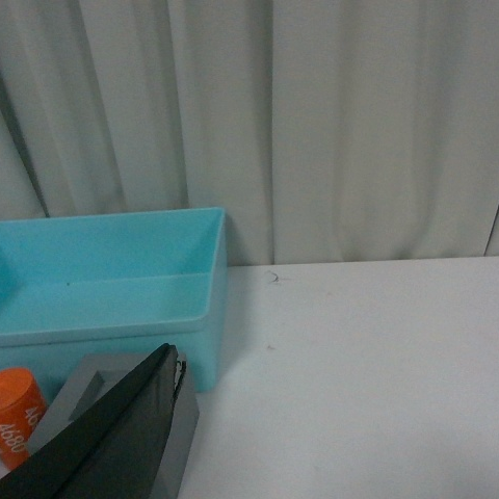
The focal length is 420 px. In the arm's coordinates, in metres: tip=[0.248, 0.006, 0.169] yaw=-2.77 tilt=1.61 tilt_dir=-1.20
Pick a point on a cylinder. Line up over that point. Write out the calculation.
Cylinder: at (4, 415)
Where the gripper would land: below the picture
Error right in the picture ≈ -0.235 m
Error up in the picture ≈ 0.142 m
Picture right, in the arm's axes = (cos(yaw), sin(yaw)) = (cos(-2.77), sin(-2.77)) = (-0.932, -0.363)
Picture up, in the arm's axes = (-sin(yaw), cos(yaw)) = (0.363, -0.932)
Move = error right · picture right + error up · picture up = -0.235 · (-0.932, -0.363) + 0.142 · (0.363, -0.932) = (0.271, -0.047) m
Target = tip + move = (0.248, 0.006) + (0.271, -0.047) = (0.519, -0.041) m
Distance to move = √(0.271² + (-0.047)²) = 0.275 m
Lined up before moving (within 0.02 m)? 0.275 ≥ 0.02, so no
